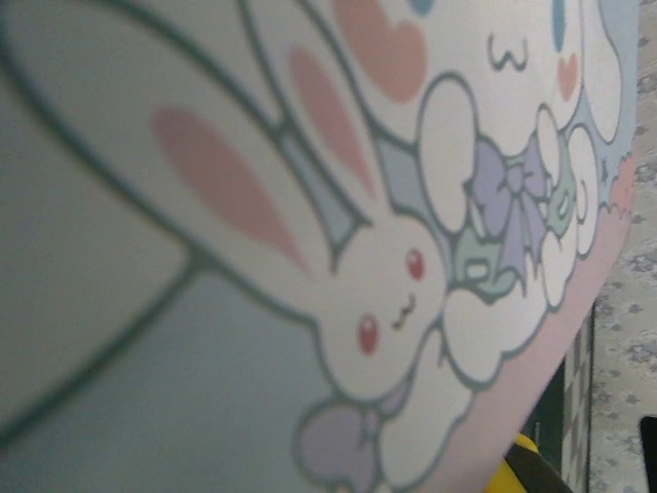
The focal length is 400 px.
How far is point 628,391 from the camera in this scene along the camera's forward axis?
0.505m

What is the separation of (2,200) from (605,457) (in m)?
0.673

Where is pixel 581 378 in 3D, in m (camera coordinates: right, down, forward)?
(0.249, 0.132, 0.400)

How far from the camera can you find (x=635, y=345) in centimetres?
50.4

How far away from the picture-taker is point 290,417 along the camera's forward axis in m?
0.034

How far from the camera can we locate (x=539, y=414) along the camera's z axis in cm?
32.6

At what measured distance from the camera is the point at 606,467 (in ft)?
1.683

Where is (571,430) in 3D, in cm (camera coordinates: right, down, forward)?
(21.4, 16.5, 35.8)

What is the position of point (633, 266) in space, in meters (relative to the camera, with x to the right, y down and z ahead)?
(0.387, 0.025, 0.512)

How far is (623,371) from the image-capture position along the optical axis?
51.0 cm

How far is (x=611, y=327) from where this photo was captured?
52.1 centimetres

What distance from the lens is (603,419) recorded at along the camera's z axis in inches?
20.42

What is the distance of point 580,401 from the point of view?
1.317ft
